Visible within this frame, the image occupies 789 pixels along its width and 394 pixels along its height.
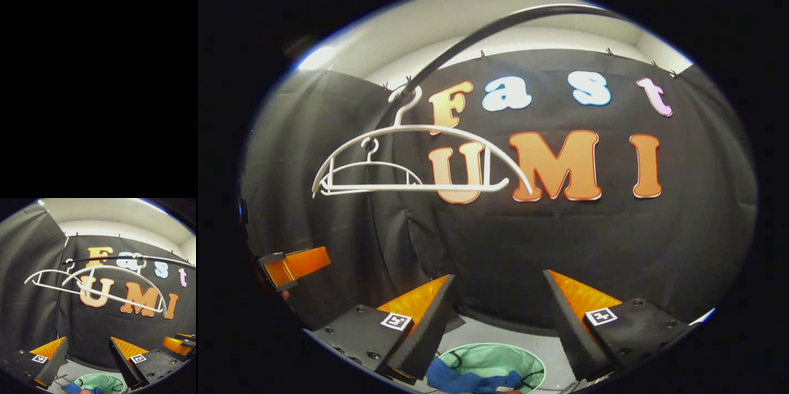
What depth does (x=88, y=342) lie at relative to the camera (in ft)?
2.69

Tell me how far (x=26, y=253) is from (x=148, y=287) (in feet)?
3.47

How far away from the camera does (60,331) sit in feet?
2.93

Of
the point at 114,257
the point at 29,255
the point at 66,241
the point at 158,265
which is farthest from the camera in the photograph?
the point at 66,241

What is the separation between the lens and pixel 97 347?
800mm

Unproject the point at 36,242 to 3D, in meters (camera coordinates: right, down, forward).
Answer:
(-0.462, -0.487, 0.423)

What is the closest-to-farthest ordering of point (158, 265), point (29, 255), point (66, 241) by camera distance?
point (29, 255) → point (158, 265) → point (66, 241)

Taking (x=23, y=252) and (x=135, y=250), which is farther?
(x=135, y=250)

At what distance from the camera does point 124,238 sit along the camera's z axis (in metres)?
0.80

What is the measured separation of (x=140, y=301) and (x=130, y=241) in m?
0.78

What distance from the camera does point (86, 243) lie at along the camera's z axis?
831 mm

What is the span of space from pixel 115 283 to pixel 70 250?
26.50 inches

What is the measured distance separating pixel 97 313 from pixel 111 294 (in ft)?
0.82

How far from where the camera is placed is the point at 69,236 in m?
0.88

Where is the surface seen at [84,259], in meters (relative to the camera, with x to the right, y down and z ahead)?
(-0.058, -0.190, 0.365)

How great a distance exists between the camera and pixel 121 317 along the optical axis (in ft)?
2.57

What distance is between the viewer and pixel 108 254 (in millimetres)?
792

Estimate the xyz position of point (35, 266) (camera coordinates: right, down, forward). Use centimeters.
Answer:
(-48.0, -26.7, 51.1)

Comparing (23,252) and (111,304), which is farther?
(111,304)

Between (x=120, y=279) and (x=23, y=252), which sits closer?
(x=23, y=252)

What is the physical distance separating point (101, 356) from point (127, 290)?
0.87 m

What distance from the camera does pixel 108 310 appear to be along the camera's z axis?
31.32 inches

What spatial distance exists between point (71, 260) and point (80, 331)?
2.568 ft
